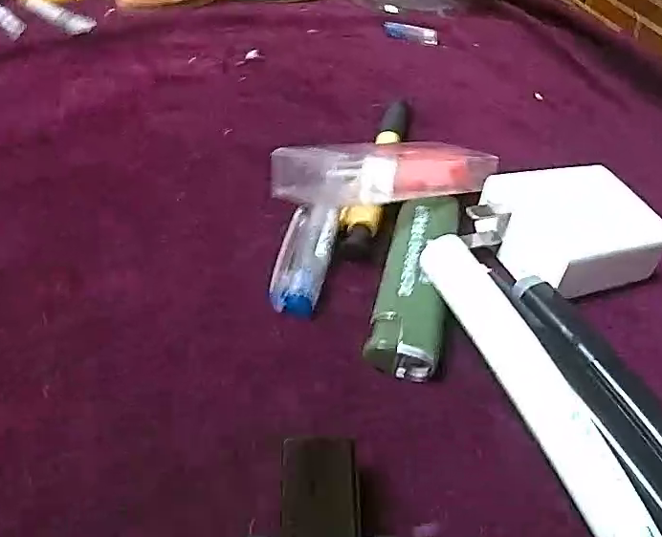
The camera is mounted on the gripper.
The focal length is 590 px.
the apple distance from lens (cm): Not found.
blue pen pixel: (302, 260)
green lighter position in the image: (408, 293)
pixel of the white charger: (584, 226)
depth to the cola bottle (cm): No cola bottle in this image.
